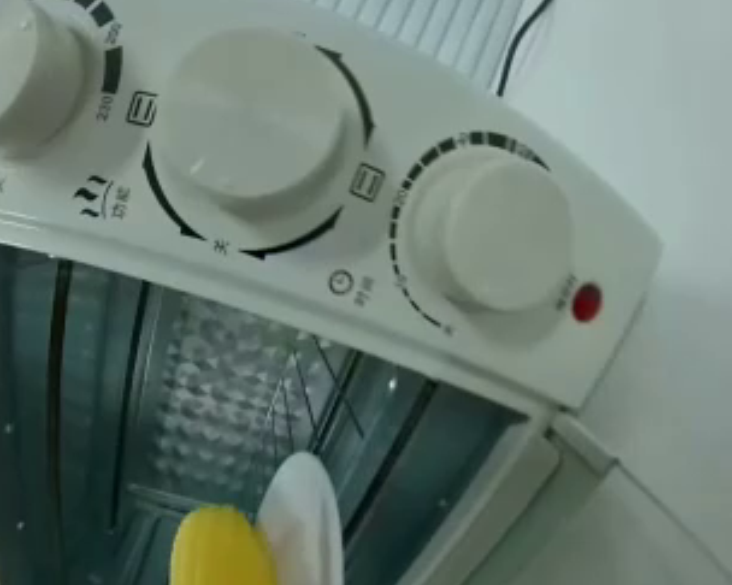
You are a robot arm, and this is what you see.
Can you measure pixel (526, 290) to the microwave located at (249, 138)? In cm, please. Answer in a sentence. Taking depth into account, pixel (526, 290) and the microwave located at (249, 138) are 7.4 centimeters apart.
Checking: how far is pixel (150, 427) from my camera right now? In cm, please. Answer in a sentence. Seen from the camera, pixel (150, 427) lies at a depth of 32.8 centimeters.
Along the camera's optical axis, how much farther is pixel (485, 547) than the microwave located at (249, 138)? In cm, please. Answer in a sentence. From the viewpoint, pixel (485, 547) is farther than the microwave located at (249, 138) by approximately 5.5 centimeters.
How far from pixel (456, 326) is pixel (485, 547)? In cm, please. Answer in a sentence. The straight-line distance between pixel (485, 547) and pixel (456, 326) is 10.4 centimeters.
Which sits further from the lens, pixel (542, 278) or pixel (319, 417)? Answer in a sentence. Measured from the camera, the farther of pixel (319, 417) and pixel (542, 278) is pixel (319, 417).
From where this photo was taken, how far away is pixel (526, 290)? In cm, please. Answer in a sentence. Pixel (526, 290) has a depth from the camera of 9.5 centimeters.
